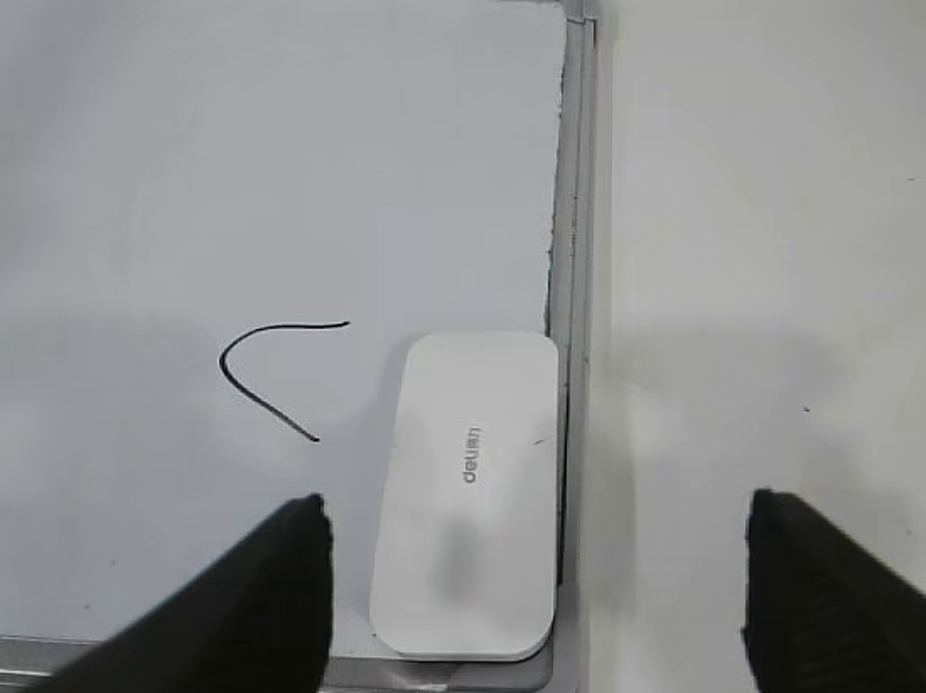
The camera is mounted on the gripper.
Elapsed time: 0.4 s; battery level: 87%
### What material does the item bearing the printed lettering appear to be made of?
Apparently plastic.

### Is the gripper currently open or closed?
It is open.

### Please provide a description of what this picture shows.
A white, rounded rectangular object with printed lettering rests on a pale board with a grey frame, beside a curved black line, with two dark gripper fingers visible at the lower edges.

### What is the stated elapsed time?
0.4 s

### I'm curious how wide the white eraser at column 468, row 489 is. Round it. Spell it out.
Six centimetres.

